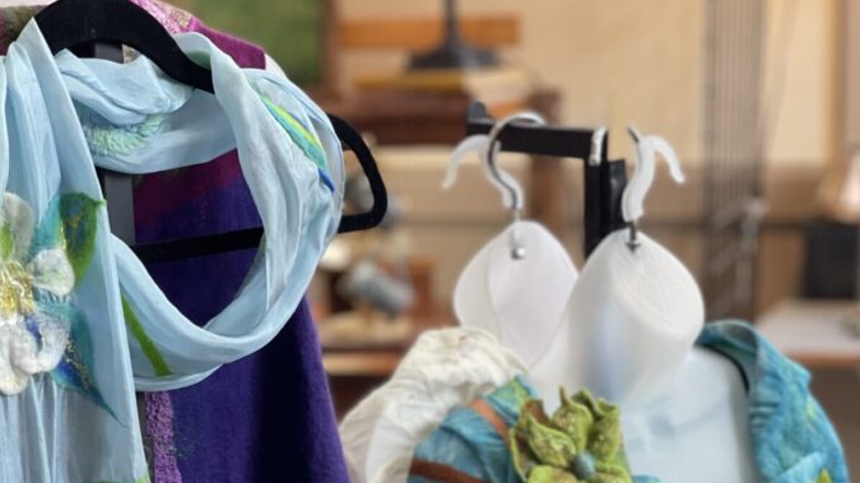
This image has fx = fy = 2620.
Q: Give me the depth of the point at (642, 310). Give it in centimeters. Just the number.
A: 194.7
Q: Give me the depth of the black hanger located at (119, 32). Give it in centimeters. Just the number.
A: 159.1
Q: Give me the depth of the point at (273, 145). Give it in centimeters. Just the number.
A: 160.4
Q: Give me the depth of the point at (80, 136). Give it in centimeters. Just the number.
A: 155.9
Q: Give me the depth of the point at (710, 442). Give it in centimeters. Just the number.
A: 201.3
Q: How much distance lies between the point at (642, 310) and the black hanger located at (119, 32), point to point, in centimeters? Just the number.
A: 51.7
